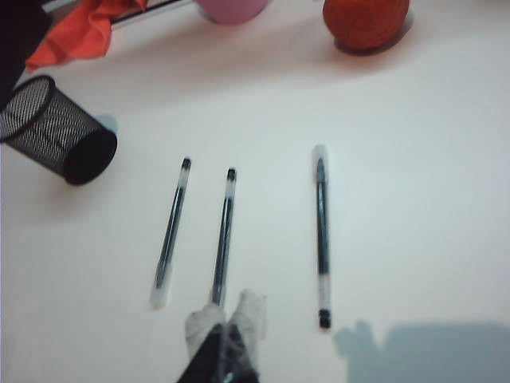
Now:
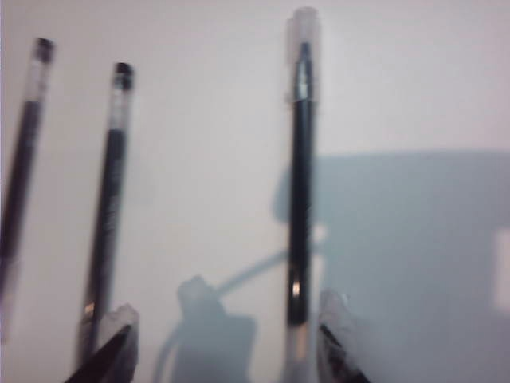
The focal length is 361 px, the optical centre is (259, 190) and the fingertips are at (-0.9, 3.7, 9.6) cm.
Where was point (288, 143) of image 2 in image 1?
[314, 201]
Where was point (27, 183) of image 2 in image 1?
[177, 227]
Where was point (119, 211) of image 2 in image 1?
[230, 235]
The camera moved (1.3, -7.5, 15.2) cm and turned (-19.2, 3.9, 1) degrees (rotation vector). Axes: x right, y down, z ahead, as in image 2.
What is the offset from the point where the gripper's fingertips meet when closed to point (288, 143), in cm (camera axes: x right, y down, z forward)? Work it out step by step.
Same point in image 1: (314, 201)
Lens distortion: small
With the camera's turn undone = (314, 201) rotated by (19.2, -3.9, -1) degrees = (290, 76)
Parallax in y = 76 - 143 = -67 px
Pixels from centre = 76 - 190 = -114 px
Depth = (focal length · move down - pixels from centre · move ahead) / parallax = (361 · (-7.5) - (-114) · 15.2) / (-67) = (-2707.5 - (-1732.8)) / (-67) = -974.7 / (-67) = 14.5 cm
Right of the camera = (x - centre x) · depth / focal length = (288 - 259) · 14.5 / 361 = 1.2 cm
Down from the camera = (y - centre y) · depth / focal length = (143 - 190) · 14.5 / 361 = -1.9 cm
Offset = (right, down, depth) - fingertips = (1.2, -1.9, 14.5) - (-0.9, 3.7, 9.6) = (2.1, -5.6, 4.9) cm
If I closed now, would that point be between the fingertips? no
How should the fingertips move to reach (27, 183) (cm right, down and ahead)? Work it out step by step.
Same point in image 1: (177, 227)
Lens distortion: small
With the camera's turn undone = (177, 227) rotated by (19.2, -3.9, -1) degrees = (148, 106)
Parallax in x = 148 - 27 = 121 px
Pixels from centre = 148 - 259 = -111 px
Depth = (focal length · move right - pixels from centre · move ahead) / parallax = (361 · 1.3 - (-111) · 15.2) / 121 = (469.3 - (-1687.2)) / 121 = 2156.5 / 121 = 17.8 cm
Right of the camera = (x - centre x) · depth / focal length = (27 - 259) · 17.8 / 361 = -11.4 cm
Down from the camera = (y - centre y) · depth / focal length = (183 - 190) · 17.8 / 361 = -0.3 cm
Offset = (right, down, depth) - fingertips = (-11.4, -0.3, 17.8) - (-0.9, 3.7, 9.6) = (-10.5, -4.0, 8.2) cm
If I closed now, would that point be between the fingertips? no
